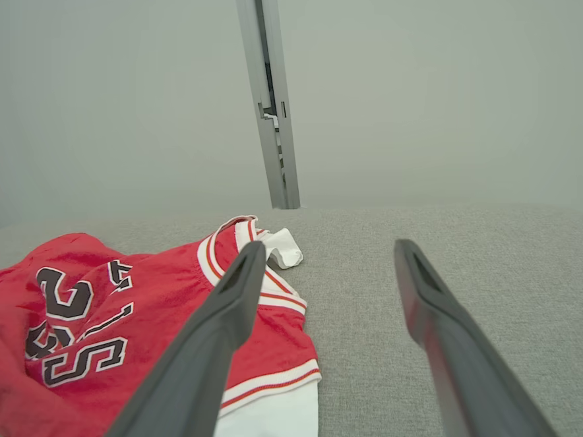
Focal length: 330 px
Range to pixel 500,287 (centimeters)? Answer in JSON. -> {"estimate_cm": 29.9}
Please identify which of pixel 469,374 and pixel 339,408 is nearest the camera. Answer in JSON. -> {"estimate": "pixel 469,374"}
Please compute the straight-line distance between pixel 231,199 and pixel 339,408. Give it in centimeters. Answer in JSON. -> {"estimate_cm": 70.8}
